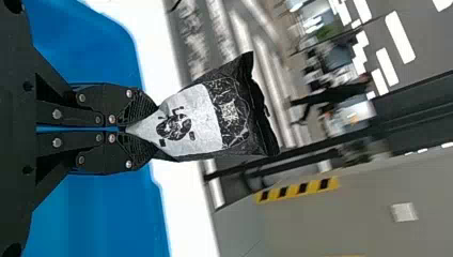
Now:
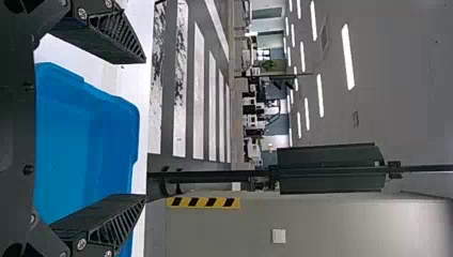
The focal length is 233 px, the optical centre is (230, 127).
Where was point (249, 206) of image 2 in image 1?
[350, 183]
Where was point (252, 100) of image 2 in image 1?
[315, 74]
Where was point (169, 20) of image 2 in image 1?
[203, 15]
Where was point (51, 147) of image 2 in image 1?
out of view
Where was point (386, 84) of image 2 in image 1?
out of view
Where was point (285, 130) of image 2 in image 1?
[365, 93]
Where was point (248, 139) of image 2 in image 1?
[324, 117]
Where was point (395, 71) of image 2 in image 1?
out of view
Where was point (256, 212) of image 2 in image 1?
[363, 188]
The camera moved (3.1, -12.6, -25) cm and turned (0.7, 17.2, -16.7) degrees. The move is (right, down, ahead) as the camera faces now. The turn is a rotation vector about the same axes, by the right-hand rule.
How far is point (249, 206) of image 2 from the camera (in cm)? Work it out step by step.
Match in image 1: (350, 183)
Lens distortion: small
Corrected for the turn = (350, 183) rotated by (-0.7, -17.2, 16.7) degrees = (253, 201)
Shift in y = 201 - 206 = -5 px, too small to triangulate
Depth by eye ~ 228.8 cm
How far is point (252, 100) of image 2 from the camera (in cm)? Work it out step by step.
Match in image 1: (315, 74)
Lens distortion: small
Corrected for the turn = (315, 74) rotated by (-0.7, -17.2, 16.7) degrees = (253, 95)
Shift in y = 95 - 100 = -5 px, too small to triangulate
Depth by eye ~ 836.3 cm
